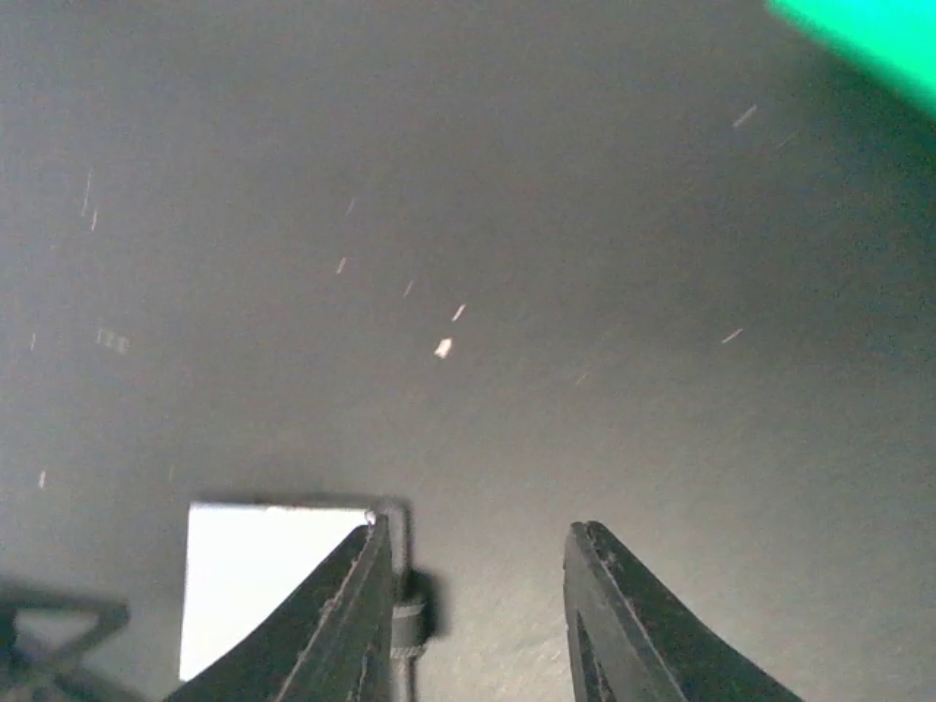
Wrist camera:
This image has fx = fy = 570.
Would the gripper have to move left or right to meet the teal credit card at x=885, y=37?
right

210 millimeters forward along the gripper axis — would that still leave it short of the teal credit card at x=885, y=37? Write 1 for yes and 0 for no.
0

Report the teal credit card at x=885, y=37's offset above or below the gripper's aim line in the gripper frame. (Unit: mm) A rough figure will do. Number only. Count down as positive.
-82

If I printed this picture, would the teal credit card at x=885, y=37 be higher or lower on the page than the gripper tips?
higher

